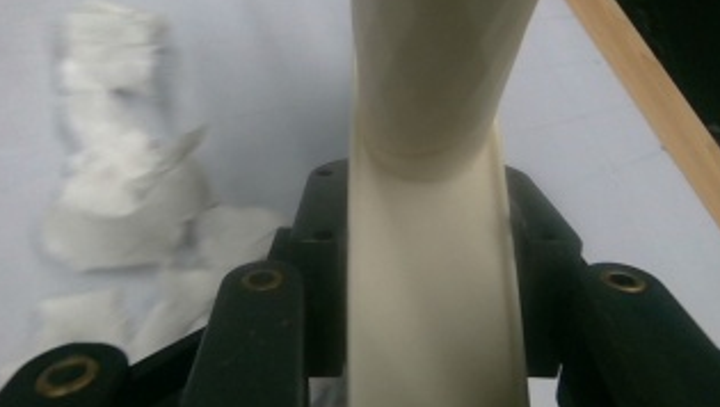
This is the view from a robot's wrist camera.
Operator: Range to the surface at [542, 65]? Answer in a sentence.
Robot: The depth is 242 mm.
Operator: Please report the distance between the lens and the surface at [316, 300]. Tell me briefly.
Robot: 80 mm.
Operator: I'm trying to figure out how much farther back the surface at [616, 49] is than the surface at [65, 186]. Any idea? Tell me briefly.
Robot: by 182 mm
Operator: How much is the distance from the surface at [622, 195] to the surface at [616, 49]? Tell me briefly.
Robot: About 138 mm.
